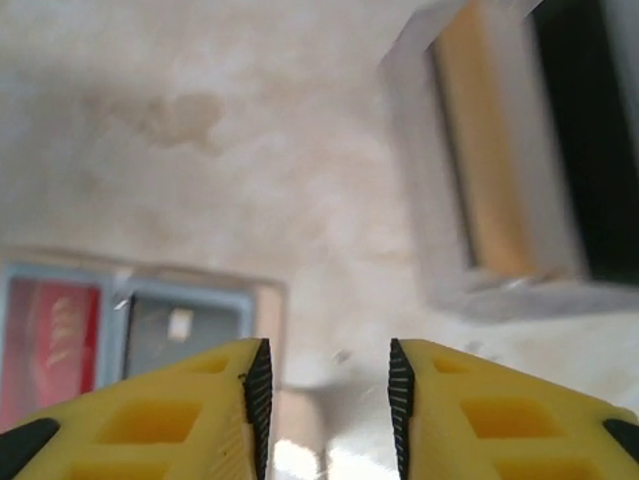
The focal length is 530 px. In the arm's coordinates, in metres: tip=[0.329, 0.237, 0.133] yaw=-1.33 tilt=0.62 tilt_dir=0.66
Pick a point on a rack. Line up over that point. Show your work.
Rack: pixel (583, 160)
Going straight down, the gripper lands at: (415, 286)
Offset right in the picture ≈ 0.055 m
Offset up in the picture ≈ 0.042 m
Picture right, in the arm's axes = (cos(yaw), sin(yaw)) = (cos(-1.33), sin(-1.33)) = (0.238, -0.971)
Picture up, in the arm's axes = (-sin(yaw), cos(yaw)) = (0.971, 0.238)
Move = offset right * picture right + offset up * picture up = 0.055 * (0.238, -0.971) + 0.042 * (0.971, 0.238) = (0.054, -0.043) m
New position = tip + move = (0.329, 0.237) + (0.054, -0.043) = (0.383, 0.194) m
Length of the move = sqrt(0.054^2 + (-0.043)^2) = 0.069 m
Already lined up (within 0.02 m)? 0.069 >= 0.02, so no
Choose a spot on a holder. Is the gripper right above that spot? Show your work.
Holder: pixel (271, 314)
Going straight down, the gripper lands at: (415, 286)
Offset right in the picture ≈ -0.062 m
Offset up in the picture ≈ -0.014 m
Picture right, in the arm's axes = (cos(yaw), sin(yaw)) = (cos(-1.33), sin(-1.33)) = (0.238, -0.971)
Picture up, in the arm's axes = (-sin(yaw), cos(yaw)) = (0.971, 0.238)
Move = offset right * picture right + offset up * picture up = -0.062 * (0.238, -0.971) + (-0.014) * (0.971, 0.238) = (-0.028, 0.057) m
New position = tip + move = (0.329, 0.237) + (-0.028, 0.057) = (0.301, 0.294) m
Length of the move = sqrt((-0.028)^2 + 0.057^2) = 0.064 m
Lined up (within 0.02 m)? 0.064 >= 0.02, so no
